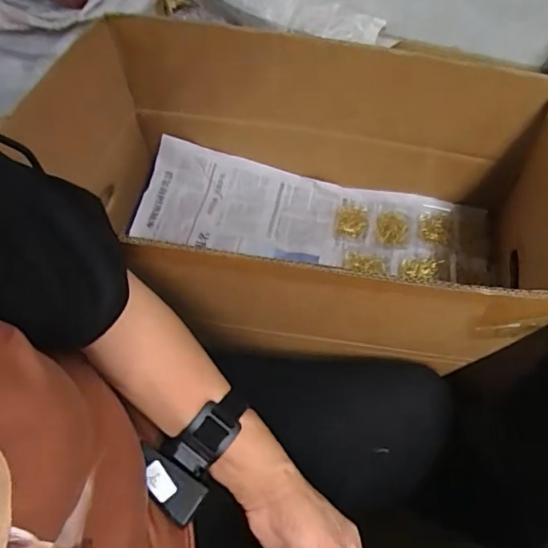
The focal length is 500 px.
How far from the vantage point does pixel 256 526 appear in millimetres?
429

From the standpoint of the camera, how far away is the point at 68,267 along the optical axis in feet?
1.128

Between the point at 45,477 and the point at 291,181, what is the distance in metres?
0.616

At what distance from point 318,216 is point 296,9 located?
1.005ft

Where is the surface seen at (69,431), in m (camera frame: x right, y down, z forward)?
(-0.104, 0.080, 0.284)

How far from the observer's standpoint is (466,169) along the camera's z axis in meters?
0.708

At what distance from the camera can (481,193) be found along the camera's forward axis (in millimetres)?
736

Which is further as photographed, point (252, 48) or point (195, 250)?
point (252, 48)

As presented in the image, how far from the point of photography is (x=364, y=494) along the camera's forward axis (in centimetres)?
61.4

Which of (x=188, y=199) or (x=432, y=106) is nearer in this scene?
(x=432, y=106)

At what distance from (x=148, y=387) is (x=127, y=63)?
0.473m

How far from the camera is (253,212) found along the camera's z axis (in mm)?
784

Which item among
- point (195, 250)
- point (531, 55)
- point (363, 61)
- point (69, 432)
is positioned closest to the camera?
point (69, 432)

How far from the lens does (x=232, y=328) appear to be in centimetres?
57.4

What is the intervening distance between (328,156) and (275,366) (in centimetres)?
34.5

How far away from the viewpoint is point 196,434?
414 millimetres

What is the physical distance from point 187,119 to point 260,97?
12.8 centimetres

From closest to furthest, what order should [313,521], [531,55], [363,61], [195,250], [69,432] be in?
1. [69,432]
2. [313,521]
3. [195,250]
4. [363,61]
5. [531,55]

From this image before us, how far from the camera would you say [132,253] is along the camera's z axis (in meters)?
0.463

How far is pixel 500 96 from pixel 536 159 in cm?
11.4

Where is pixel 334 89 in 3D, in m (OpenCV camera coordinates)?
(0.082, -0.249, 0.645)

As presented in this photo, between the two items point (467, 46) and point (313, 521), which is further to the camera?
point (467, 46)

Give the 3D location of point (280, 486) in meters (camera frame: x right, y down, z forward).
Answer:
(0.008, 0.167, 0.417)
